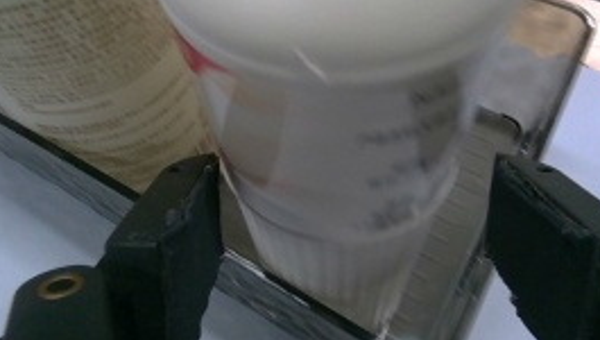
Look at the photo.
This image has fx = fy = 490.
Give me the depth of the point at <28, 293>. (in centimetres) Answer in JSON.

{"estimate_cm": 6.7}

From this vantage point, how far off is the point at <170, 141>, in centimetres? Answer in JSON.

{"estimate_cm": 19.0}

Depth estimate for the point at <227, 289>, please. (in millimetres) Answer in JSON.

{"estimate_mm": 204}

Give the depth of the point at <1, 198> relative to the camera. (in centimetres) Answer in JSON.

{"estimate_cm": 25.0}

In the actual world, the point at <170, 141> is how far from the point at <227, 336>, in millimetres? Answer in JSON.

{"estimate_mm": 85}

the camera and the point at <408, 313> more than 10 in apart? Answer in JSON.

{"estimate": false}

